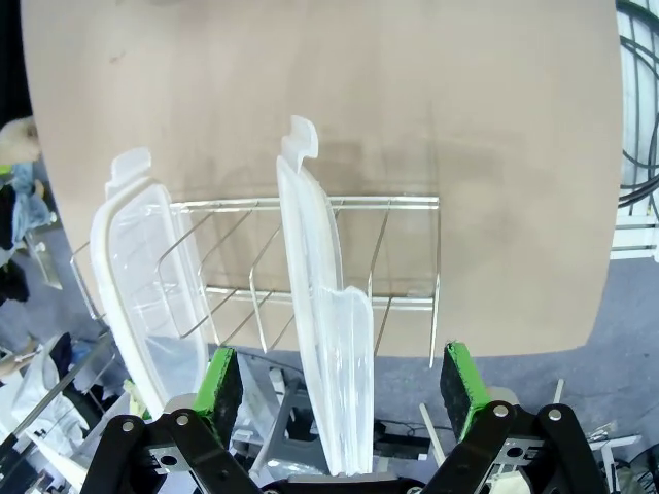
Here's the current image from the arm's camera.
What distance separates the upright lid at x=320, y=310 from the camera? 14.7 cm
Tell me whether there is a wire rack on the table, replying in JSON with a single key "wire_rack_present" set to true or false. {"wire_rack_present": true}
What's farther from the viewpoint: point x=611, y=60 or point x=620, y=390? Point x=620, y=390
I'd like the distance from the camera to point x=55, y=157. 35.4 cm
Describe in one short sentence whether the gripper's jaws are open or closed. The gripper's jaws are open, with a wide gap between the green-padded fingers.
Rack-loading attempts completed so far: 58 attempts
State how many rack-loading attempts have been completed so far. So far, 58 rack-loading attempts have been completed.
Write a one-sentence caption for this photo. A robot gripper with green-padded fingers faces a wire rack holding translucent plastic pieces on a tan tabletop.
